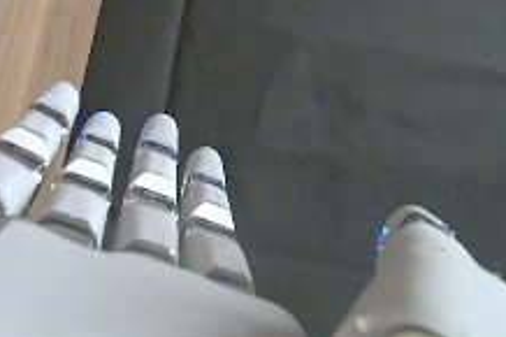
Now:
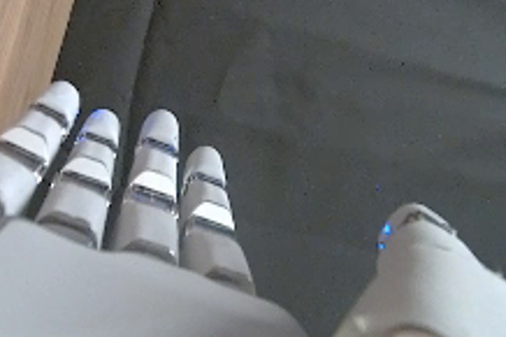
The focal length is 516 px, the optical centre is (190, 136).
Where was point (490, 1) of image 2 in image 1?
out of view
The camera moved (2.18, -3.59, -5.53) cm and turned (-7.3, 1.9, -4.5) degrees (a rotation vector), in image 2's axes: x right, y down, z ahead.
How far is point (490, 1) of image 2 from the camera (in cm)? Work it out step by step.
Same point in image 1: out of view, so can't triangulate
Estimated depth ≈ 55.9 cm
